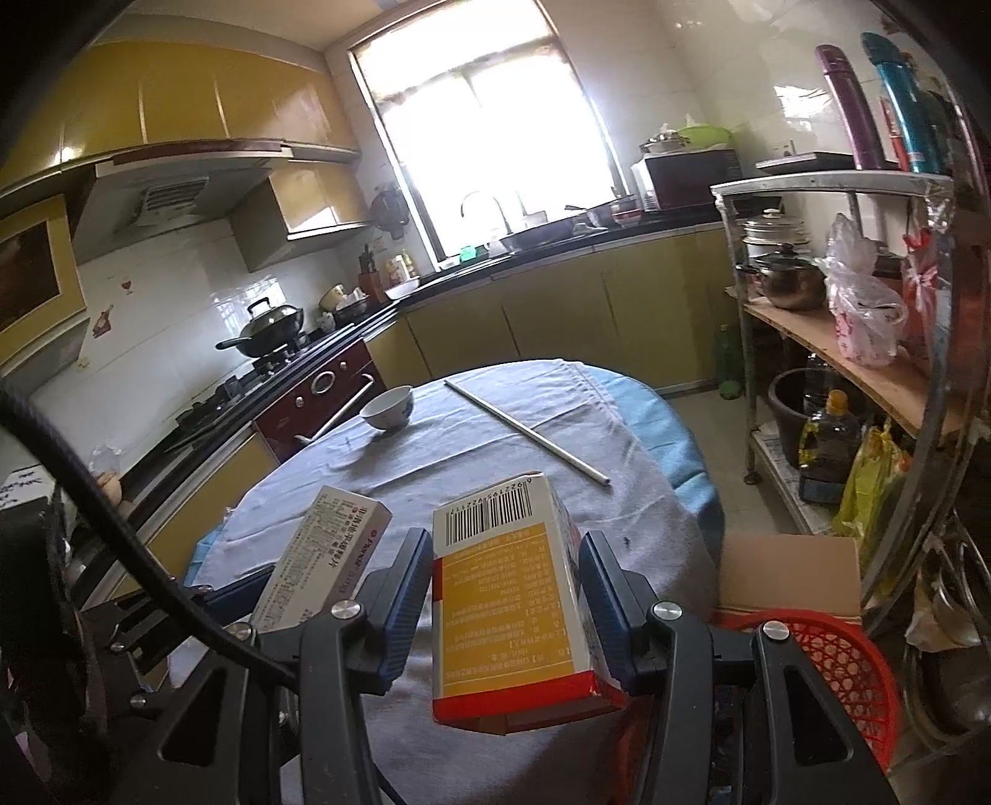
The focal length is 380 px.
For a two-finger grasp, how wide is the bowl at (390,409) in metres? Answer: The physical width of the bowl at (390,409) comes out to 0.099 m.
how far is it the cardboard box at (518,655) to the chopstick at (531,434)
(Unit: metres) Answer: The chopstick at (531,434) lies at a distance from the cardboard box at (518,655) of about 0.449 m.
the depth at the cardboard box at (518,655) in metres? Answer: The cardboard box at (518,655) is at a depth of 0.081 m.
